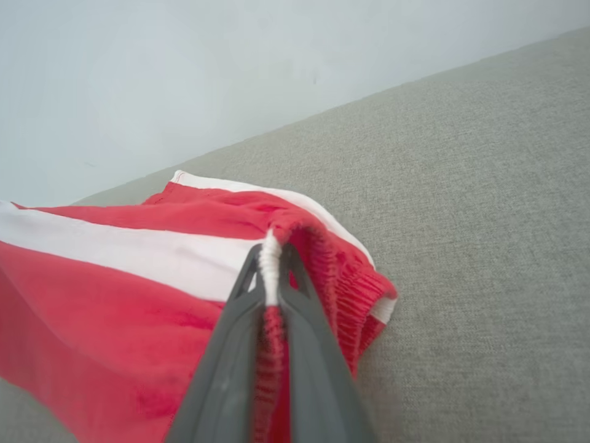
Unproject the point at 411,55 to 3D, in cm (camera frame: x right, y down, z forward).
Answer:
(16.9, -24.1, 45.9)

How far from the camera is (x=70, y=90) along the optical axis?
0.59 meters

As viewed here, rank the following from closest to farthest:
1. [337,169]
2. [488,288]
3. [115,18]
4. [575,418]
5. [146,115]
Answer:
[575,418] < [488,288] < [337,169] < [115,18] < [146,115]

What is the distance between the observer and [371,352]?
13.4 cm

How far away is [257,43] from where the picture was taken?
0.48 meters

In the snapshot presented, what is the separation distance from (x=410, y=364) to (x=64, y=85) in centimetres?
75.5

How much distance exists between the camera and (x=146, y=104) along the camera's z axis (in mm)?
583

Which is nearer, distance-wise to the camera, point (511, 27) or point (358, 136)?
point (358, 136)

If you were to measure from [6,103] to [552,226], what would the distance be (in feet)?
3.06

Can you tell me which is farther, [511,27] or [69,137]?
[69,137]

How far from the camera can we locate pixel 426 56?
0.46 metres

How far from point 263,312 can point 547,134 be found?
0.673 feet

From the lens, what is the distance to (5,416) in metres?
0.21

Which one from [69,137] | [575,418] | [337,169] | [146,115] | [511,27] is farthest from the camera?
[69,137]

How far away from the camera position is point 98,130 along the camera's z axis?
2.097ft

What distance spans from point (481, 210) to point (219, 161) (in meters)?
0.29

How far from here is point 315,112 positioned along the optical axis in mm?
537

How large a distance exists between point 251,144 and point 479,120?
240 millimetres

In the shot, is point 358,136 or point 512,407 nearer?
point 512,407

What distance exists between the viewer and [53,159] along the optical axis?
0.71 meters

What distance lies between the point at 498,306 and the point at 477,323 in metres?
0.01

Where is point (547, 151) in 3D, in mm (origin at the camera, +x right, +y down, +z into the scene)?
(142, -39, 175)

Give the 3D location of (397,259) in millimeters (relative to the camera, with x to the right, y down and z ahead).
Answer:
(55, 20, 162)
